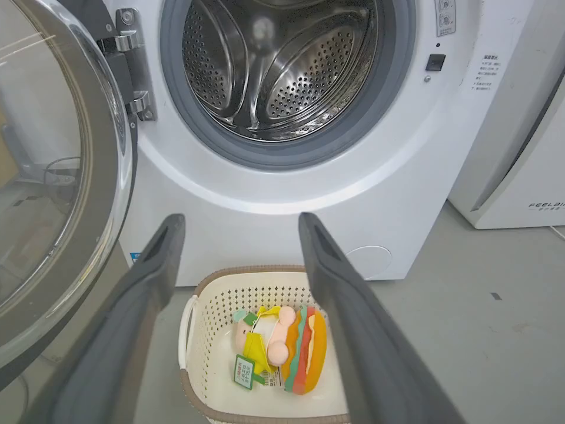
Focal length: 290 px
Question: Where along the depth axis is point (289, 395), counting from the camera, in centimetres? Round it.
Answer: approximately 48cm

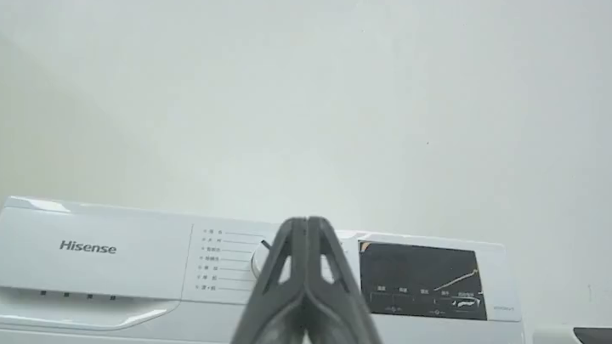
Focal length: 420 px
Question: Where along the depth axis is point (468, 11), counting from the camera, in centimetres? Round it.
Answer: approximately 127cm

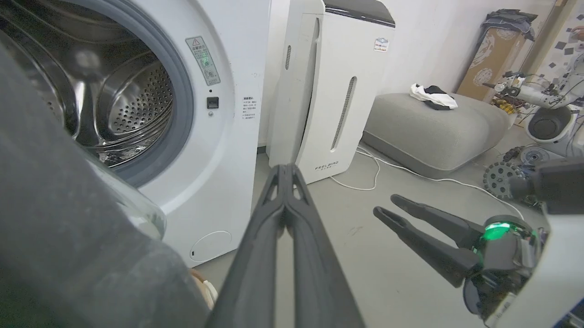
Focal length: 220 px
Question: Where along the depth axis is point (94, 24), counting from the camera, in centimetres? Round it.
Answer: approximately 51cm

